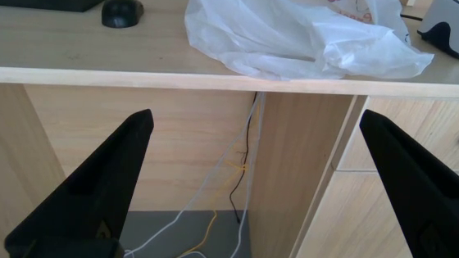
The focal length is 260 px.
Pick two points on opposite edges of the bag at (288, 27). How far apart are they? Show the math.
Actual size ≈ 28.3 cm
Opposite edges: (186, 27), (406, 27)
Size in pixels = 406 - 186 = 220 px
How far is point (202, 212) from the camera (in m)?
1.171
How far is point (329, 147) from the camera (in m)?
0.417
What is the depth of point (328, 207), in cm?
46.9
